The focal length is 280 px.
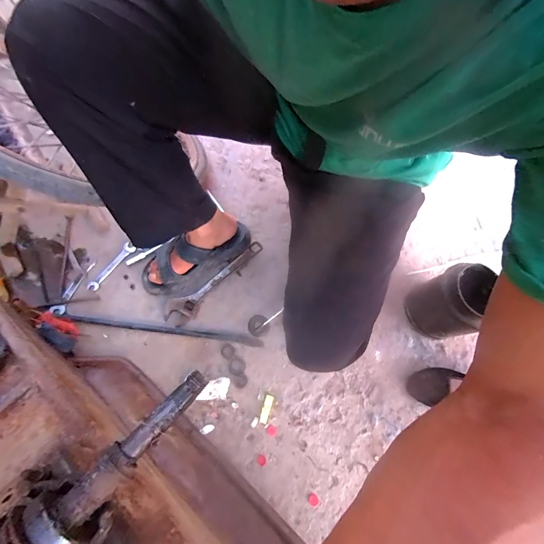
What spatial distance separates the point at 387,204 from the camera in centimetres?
48.3

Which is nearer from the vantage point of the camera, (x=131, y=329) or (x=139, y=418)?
(x=139, y=418)

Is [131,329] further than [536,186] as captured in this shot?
Yes

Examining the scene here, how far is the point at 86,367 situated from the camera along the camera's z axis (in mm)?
622

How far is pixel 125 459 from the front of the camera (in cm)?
23.0

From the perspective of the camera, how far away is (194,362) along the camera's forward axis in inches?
25.36

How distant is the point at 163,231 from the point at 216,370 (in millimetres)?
325

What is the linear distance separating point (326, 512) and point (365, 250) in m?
0.515

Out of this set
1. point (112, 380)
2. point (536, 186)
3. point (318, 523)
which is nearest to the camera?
point (536, 186)

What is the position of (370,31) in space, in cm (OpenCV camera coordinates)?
(6.0, -14.6, 17.2)

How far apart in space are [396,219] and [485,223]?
0.532m

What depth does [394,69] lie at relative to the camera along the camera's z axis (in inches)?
7.15

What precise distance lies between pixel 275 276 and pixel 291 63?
20.69 inches

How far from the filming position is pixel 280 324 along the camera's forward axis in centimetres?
68.5

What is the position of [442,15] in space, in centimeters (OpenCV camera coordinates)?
(9.0, -13.6, 14.9)

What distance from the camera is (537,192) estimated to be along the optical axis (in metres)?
0.166

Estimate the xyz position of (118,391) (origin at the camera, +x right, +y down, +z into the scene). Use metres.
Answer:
(-0.330, 0.257, 0.607)

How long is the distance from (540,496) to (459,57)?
0.239 m

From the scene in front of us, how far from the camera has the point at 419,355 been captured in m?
0.676

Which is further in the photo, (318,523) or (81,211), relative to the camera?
(81,211)

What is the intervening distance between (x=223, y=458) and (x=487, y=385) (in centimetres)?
54.6

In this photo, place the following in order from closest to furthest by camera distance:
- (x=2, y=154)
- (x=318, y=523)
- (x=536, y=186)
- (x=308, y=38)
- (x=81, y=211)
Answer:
(x=536, y=186) → (x=308, y=38) → (x=2, y=154) → (x=318, y=523) → (x=81, y=211)

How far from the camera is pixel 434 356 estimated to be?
2.217 ft
